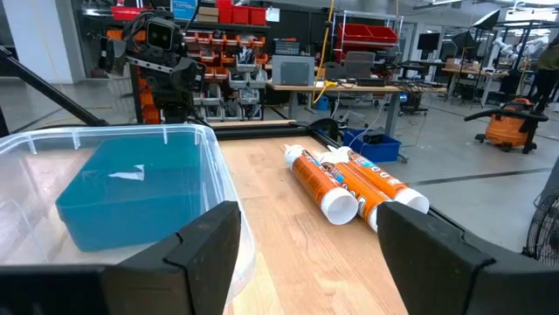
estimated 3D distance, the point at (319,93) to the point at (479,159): 1.8 m
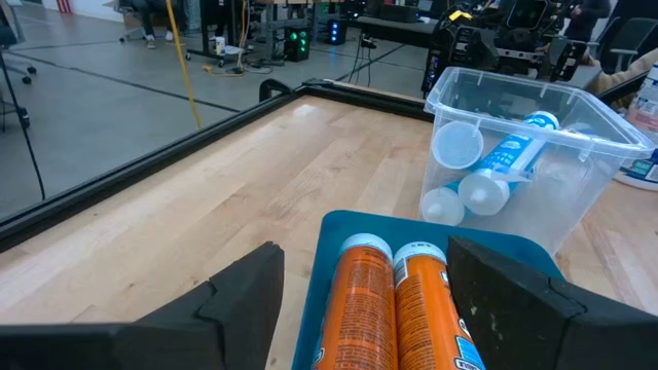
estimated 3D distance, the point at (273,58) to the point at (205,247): 4.7 m
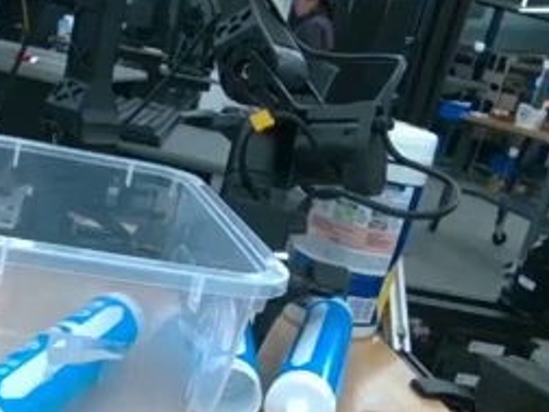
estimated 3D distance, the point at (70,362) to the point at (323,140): 0.3 m
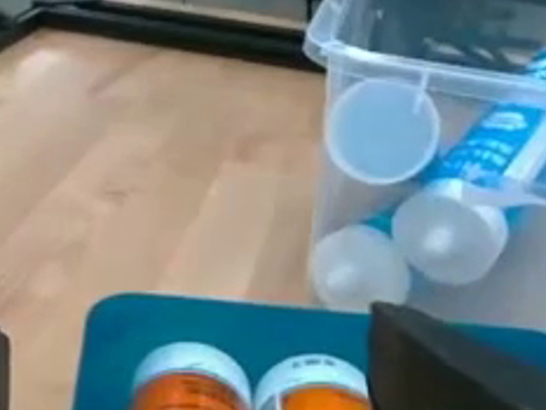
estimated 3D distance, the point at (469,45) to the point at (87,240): 0.3 m
